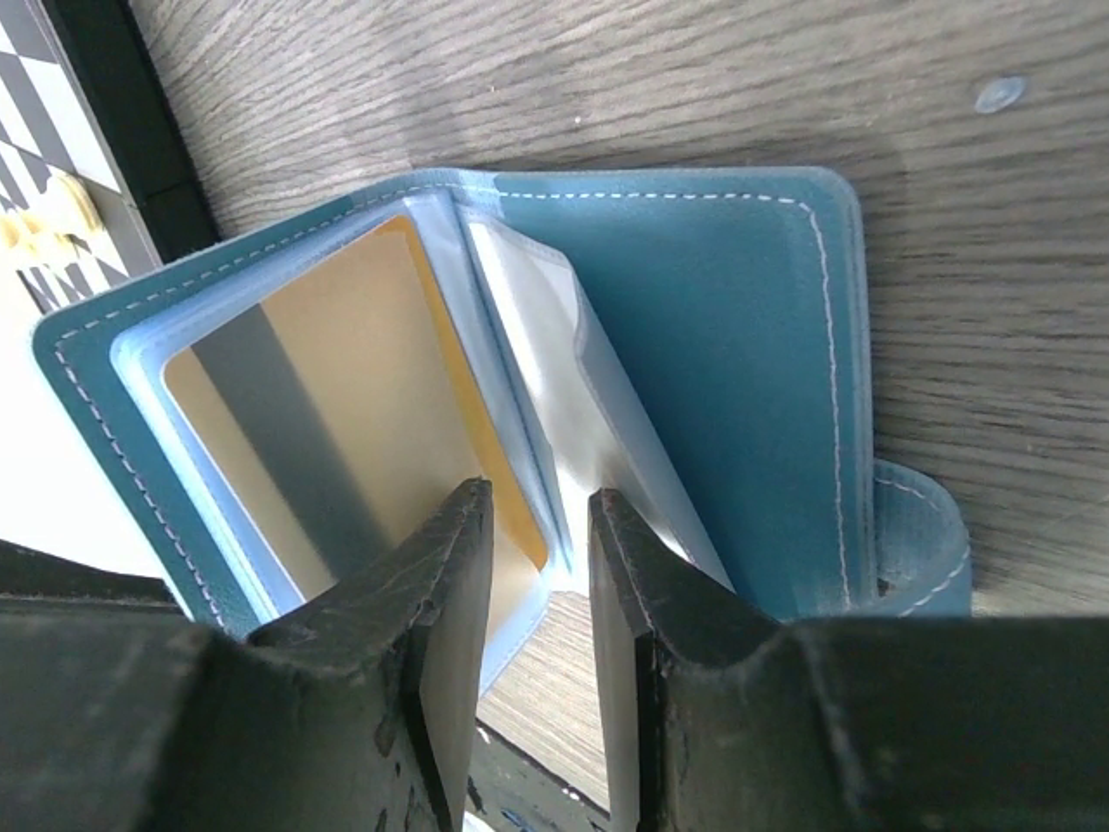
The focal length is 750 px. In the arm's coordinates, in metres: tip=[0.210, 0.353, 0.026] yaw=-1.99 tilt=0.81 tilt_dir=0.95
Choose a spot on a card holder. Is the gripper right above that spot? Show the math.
Card holder: at (709, 252)
Where the gripper would land: (561, 486)
Error right in the picture ≈ 0.023 m
Error up in the picture ≈ 0.063 m
Picture right, in the arm's axes = (cos(yaw), sin(yaw)) = (cos(-1.99), sin(-1.99)) = (-0.407, -0.913)
Picture up, in the arm's axes = (-sin(yaw), cos(yaw)) = (0.913, -0.407)
Move = error right × picture right + error up × picture up = 0.023 × (-0.407, -0.913) + 0.063 × (0.913, -0.407) = (0.048, -0.047) m
Target = tip + move = (0.210, 0.353) + (0.048, -0.047) = (0.258, 0.306) m
Distance to move = √(0.048² + (-0.047)²) = 0.067 m
Lined up (within 0.02 m)? 0.067 ≥ 0.02, so no
